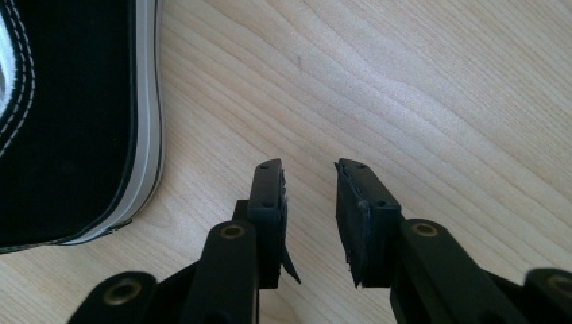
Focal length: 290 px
Relative to the camera, point (360, 137) sits at a depth of 145mm.
From the camera's viewpoint, the closer of point (41, 112) and point (339, 277) is point (41, 112).
In the real scene, point (41, 112) and point (142, 245) are separated by 80mm, point to point.
Relative to point (379, 246), point (142, 245) is further back by 68mm.
The 3D distance between point (360, 137) and point (379, 246) comes to 78mm.
The range from the camera to point (282, 65) is 144mm.
